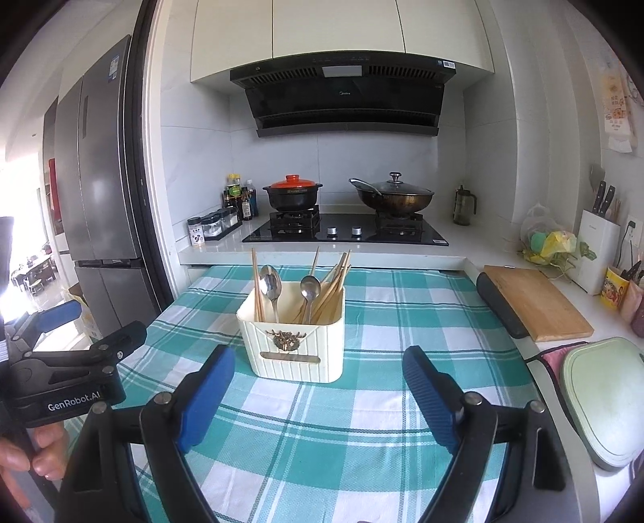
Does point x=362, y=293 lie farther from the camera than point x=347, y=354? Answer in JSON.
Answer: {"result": true}
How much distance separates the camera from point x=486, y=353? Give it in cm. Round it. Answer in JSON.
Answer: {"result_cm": 40}
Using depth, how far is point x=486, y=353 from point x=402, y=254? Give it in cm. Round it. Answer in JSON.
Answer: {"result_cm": 40}
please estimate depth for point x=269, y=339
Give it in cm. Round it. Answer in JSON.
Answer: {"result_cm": 35}
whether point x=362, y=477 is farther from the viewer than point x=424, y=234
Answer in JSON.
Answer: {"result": false}
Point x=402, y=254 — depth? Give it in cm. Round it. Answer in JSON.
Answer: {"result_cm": 72}
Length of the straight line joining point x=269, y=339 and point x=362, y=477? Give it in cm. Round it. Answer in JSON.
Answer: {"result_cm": 24}
